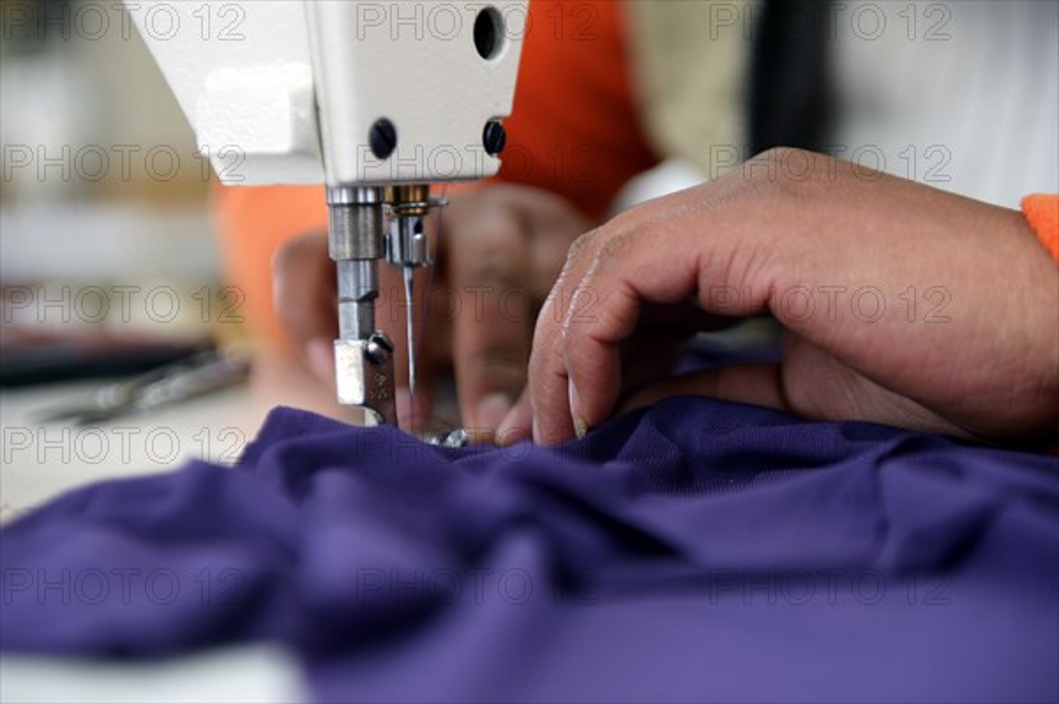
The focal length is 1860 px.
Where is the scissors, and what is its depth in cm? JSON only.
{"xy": [156, 389], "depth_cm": 53.4}
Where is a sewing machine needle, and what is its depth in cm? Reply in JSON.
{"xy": [410, 329], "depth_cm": 39.0}
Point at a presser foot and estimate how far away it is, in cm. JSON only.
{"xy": [368, 376], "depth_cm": 37.7}
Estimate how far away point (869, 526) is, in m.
0.316
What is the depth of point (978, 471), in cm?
32.0
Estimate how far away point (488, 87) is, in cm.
37.6
